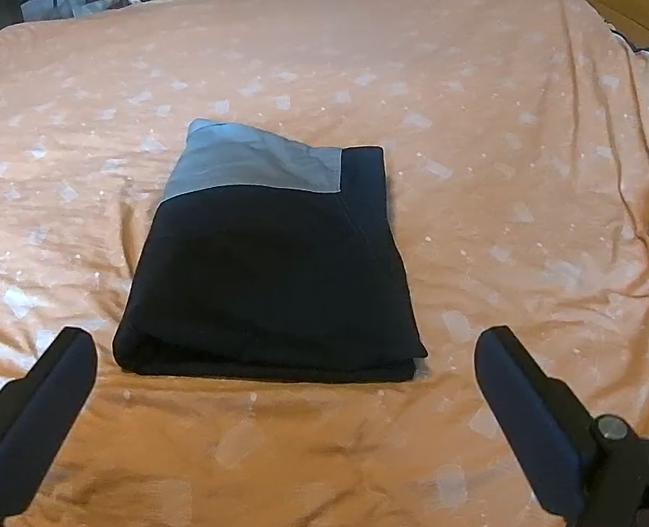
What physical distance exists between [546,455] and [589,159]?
24.24 inches

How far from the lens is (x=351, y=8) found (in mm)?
972

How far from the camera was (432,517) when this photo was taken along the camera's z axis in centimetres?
27.0

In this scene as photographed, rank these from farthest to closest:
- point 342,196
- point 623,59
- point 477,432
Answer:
point 623,59 > point 342,196 > point 477,432

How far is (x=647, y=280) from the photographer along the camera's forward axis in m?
0.394

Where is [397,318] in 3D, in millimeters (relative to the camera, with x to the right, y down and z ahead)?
(60, 45, 358)

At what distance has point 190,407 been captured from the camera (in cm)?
31.8

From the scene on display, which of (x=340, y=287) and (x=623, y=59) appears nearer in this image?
(x=340, y=287)

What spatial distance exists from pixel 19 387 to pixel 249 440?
257mm

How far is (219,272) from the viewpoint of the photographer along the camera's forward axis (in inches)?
14.98

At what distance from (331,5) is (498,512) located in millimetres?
1113

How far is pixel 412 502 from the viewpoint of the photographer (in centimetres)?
27.9

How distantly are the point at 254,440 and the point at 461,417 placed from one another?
0.159 meters

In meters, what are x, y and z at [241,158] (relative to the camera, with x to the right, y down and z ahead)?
(-0.096, -0.122, 0.498)

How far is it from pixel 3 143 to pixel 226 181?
1.415 ft

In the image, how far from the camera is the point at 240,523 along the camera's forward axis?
263 mm

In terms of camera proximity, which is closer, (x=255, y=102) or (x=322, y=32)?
(x=255, y=102)

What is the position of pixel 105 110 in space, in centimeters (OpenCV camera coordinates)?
(-36.1, -24.8, 63.3)

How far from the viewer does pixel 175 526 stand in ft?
0.830

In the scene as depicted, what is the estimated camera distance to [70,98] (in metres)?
0.661

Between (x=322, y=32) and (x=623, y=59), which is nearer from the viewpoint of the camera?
(x=623, y=59)

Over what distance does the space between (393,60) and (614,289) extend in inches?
22.02

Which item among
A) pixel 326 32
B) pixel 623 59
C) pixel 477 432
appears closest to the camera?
pixel 477 432
